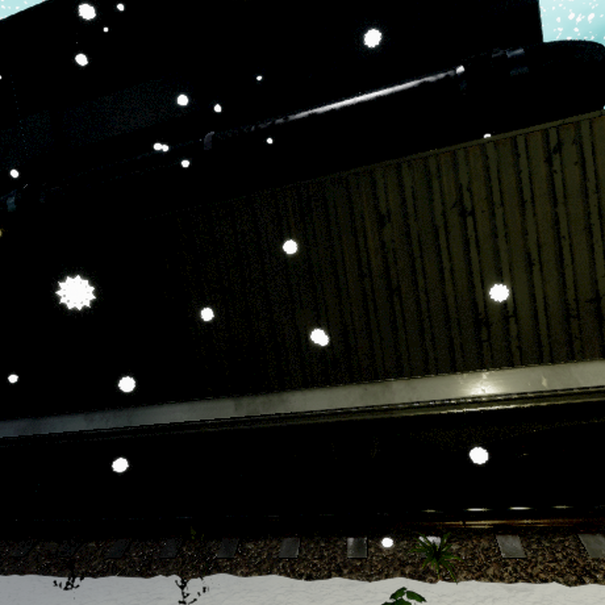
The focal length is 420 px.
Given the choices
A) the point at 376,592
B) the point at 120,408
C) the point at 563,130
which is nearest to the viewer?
the point at 376,592

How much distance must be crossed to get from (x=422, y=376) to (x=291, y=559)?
2.53 meters

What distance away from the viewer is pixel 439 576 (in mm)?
4070

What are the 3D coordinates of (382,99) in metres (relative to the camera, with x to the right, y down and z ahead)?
(1.38, -3.59, 7.86)

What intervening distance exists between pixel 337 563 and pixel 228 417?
201 cm

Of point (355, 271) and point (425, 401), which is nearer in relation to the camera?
point (425, 401)

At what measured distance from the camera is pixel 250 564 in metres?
4.58

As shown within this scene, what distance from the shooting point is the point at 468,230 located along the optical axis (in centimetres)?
459

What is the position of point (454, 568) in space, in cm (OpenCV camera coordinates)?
(150, 267, 414)

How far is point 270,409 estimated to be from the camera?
4.95m

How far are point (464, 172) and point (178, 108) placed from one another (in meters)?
7.99

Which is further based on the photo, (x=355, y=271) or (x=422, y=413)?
(x=355, y=271)

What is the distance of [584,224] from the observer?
4.41 metres

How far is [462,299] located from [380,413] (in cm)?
152

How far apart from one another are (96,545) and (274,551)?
2550mm

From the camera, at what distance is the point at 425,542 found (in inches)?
176

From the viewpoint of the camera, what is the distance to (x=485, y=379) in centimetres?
454

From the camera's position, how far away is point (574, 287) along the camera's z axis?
4431 mm

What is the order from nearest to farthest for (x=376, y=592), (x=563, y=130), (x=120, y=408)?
(x=376, y=592)
(x=563, y=130)
(x=120, y=408)

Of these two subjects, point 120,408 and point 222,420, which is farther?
point 120,408

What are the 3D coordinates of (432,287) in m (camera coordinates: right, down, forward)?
(1.40, -0.14, 4.72)

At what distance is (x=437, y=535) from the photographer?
14.9 feet

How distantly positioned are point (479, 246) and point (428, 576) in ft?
11.1
